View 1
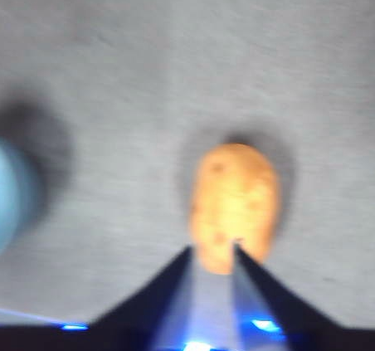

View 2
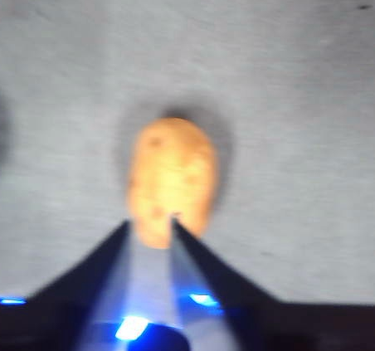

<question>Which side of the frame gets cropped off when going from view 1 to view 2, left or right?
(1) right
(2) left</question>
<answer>2</answer>
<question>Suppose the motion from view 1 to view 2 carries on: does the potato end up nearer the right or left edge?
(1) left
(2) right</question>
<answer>1</answer>
